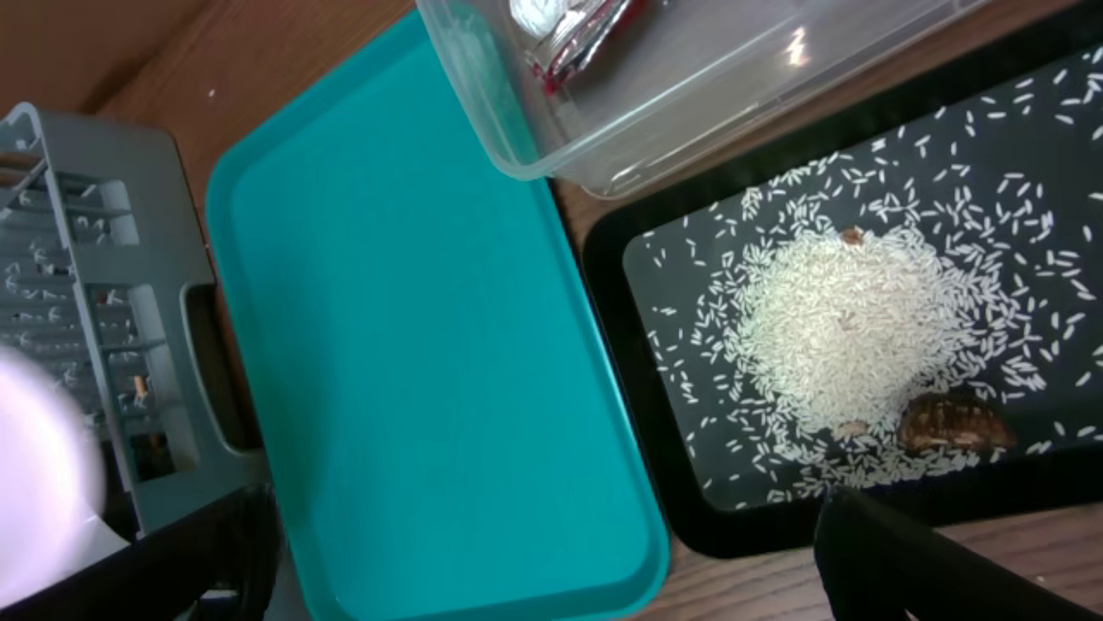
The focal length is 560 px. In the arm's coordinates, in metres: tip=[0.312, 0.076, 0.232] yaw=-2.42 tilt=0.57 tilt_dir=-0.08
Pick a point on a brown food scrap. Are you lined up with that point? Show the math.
Brown food scrap: at (948, 420)
Going straight down, the gripper lands at: (721, 361)
Offset right in the image ≈ 0.105 m
Offset up in the image ≈ -0.019 m
Image right, in the arm's axes = (cos(yaw), sin(yaw)) = (cos(-2.42), sin(-2.42)) = (-0.751, -0.661)
Image up, in the arm's axes = (-sin(yaw), cos(yaw)) = (0.661, -0.751)
Move = offset right · image right + offset up · image up = 0.105 · (-0.751, -0.661) + (-0.019) · (0.661, -0.751) = (-0.091, -0.055) m
New position = tip + move = (0.312, 0.076) + (-0.091, -0.055) = (0.221, 0.021) m
Length of the move = √((-0.091)² + (-0.055)²) = 0.106 m
Lined up (within 0.02 m)? 0.106 ≥ 0.02, so no
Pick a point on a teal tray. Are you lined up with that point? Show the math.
Teal tray: at (469, 509)
Going straight down, the gripper lands at: (721, 361)
Offset right in the image ≈ -0.165 m
Offset up in the image ≈ -0.112 m
Image right, in the arm's axes = (cos(yaw), sin(yaw)) = (cos(-2.42), sin(-2.42)) = (-0.751, -0.661)
Image up, in the arm's axes = (-sin(yaw), cos(yaw)) = (0.661, -0.751)
Move = offset right · image right + offset up · image up = -0.165 · (-0.751, -0.661) + (-0.112) · (0.661, -0.751) = (0.050, 0.193) m
New position = tip + move = (0.312, 0.076) + (0.050, 0.193) = (0.362, 0.269) m
Length of the move = √(0.050² + 0.193²) = 0.199 m
Lined up (within 0.02 m)? 0.199 ≥ 0.02, so no
